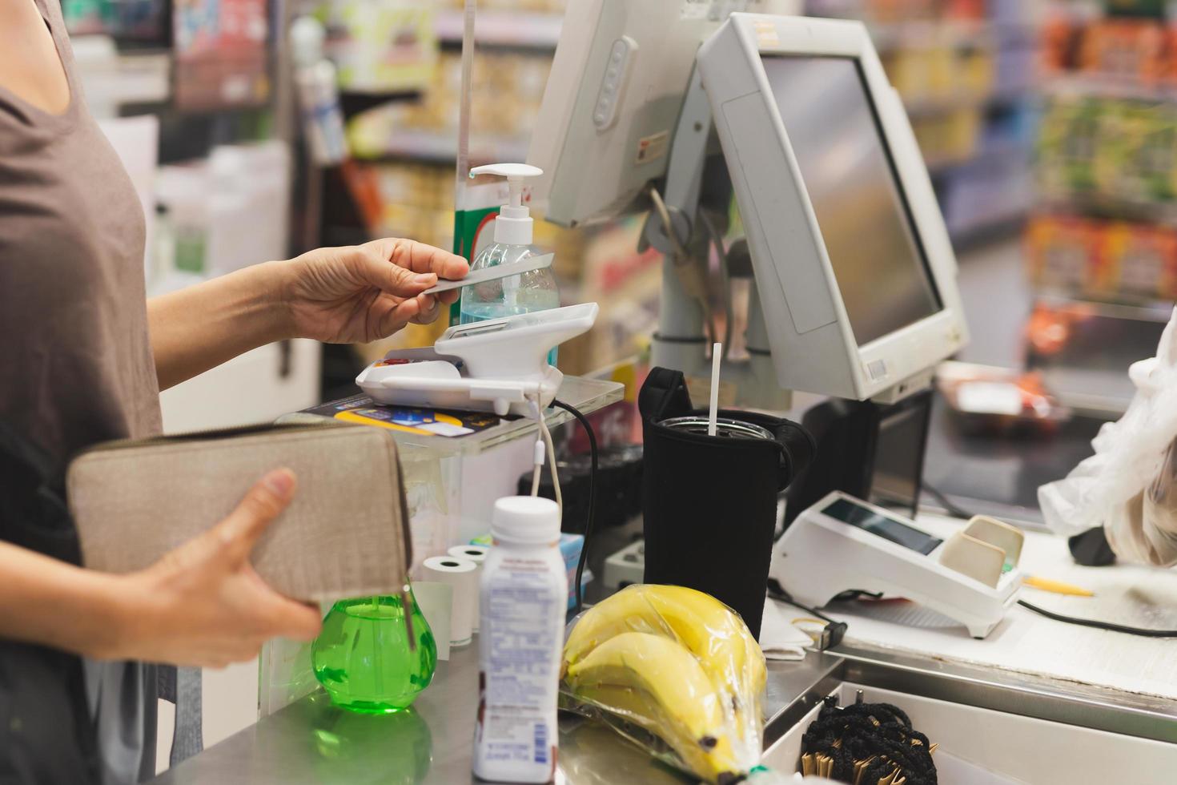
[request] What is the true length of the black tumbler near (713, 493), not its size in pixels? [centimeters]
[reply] 18.9
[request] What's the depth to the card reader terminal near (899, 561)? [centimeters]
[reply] 151.6
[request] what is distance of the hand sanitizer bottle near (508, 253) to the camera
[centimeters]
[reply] 137.7
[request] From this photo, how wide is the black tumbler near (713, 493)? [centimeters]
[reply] 11.6
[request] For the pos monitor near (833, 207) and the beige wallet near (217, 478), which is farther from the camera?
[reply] pos monitor
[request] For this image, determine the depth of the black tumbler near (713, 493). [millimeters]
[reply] 1322
